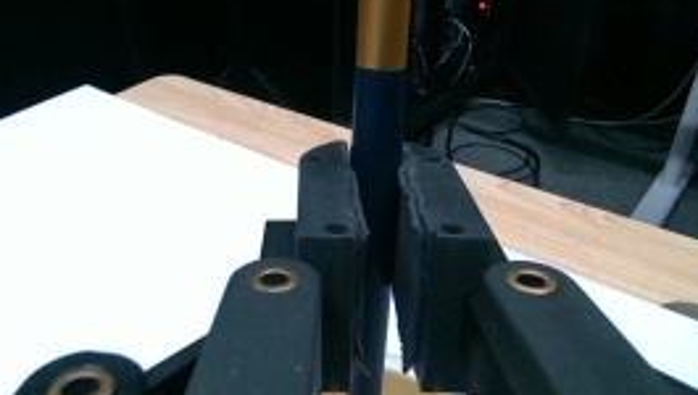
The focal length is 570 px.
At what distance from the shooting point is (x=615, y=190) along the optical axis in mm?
1627

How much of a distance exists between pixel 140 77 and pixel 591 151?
133.2cm

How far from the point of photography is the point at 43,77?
3.790 feet

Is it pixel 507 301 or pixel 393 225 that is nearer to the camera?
pixel 507 301

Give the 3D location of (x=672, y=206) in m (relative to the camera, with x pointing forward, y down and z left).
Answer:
(1.552, 0.022, -0.854)

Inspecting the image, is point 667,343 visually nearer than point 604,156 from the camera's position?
Yes

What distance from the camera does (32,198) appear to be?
0.401 meters

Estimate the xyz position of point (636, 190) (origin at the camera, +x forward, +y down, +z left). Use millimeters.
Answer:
(1624, -20, -794)

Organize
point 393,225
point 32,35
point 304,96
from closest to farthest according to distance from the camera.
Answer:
point 393,225 < point 32,35 < point 304,96

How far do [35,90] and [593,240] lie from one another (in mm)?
1145

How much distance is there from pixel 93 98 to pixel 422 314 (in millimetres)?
529

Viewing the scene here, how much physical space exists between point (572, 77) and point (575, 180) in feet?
0.968

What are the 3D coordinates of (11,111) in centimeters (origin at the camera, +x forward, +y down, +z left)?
(112.0, -17.4, 68.6)

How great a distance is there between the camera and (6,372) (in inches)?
11.02

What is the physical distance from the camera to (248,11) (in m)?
1.455

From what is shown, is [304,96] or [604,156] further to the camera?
[604,156]

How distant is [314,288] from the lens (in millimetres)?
71

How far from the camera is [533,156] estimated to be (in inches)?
69.42

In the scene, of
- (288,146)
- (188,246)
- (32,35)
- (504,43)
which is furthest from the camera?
(504,43)

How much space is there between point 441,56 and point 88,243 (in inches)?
65.69

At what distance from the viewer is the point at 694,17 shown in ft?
5.276

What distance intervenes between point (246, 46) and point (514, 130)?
93.9 centimetres

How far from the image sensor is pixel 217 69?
1.543 m
